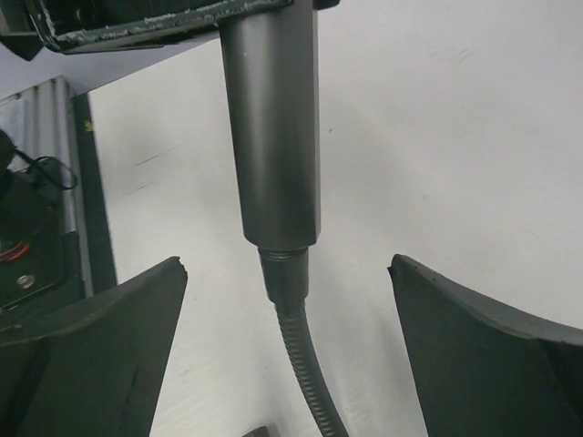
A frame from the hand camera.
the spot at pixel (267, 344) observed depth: 29 cm
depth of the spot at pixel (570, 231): 30 cm
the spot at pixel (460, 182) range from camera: 35 cm
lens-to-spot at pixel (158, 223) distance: 38 cm
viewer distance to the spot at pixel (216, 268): 34 cm
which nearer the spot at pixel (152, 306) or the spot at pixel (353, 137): the spot at pixel (152, 306)
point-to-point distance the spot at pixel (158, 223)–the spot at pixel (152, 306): 28 cm
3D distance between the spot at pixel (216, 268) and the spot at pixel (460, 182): 25 cm
